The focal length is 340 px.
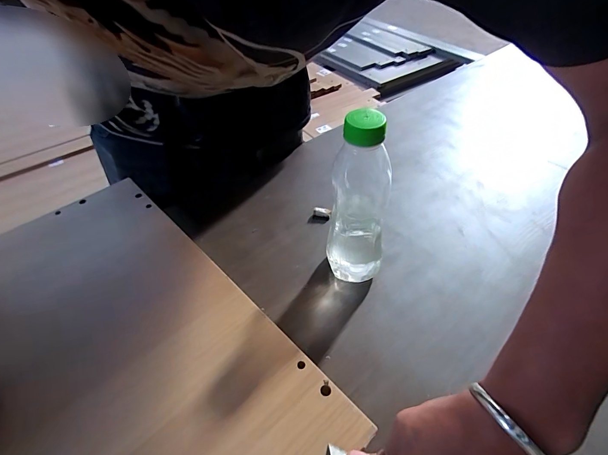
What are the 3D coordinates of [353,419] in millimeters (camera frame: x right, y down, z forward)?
(41, 161, 269)

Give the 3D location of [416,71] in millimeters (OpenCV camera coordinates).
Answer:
(578, -790, 1732)

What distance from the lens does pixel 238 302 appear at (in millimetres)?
358

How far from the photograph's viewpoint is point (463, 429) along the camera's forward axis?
19.4 cm

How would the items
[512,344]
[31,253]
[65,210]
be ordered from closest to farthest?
[512,344]
[31,253]
[65,210]

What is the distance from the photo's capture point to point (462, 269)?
17.61 inches

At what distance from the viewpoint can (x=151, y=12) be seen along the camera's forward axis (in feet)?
0.843

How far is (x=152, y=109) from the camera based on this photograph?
1.772ft

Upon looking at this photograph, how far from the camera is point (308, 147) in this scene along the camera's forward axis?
2.229 ft

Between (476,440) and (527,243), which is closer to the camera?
(476,440)

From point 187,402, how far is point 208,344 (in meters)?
0.054

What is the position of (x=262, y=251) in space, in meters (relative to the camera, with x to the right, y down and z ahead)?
(-0.061, 0.037, 0.505)

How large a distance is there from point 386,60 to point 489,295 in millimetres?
1722

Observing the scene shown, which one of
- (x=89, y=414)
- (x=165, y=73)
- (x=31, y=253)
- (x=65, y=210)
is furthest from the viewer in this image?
(x=65, y=210)

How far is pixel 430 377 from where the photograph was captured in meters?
0.359

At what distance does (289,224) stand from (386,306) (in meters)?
0.205

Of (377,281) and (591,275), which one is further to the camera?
(377,281)

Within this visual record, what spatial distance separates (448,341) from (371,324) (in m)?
0.092

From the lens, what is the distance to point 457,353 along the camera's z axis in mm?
370

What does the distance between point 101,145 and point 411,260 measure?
0.545m

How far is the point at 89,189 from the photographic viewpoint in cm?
171.0

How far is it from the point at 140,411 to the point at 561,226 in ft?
1.243

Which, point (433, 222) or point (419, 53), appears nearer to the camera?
point (433, 222)
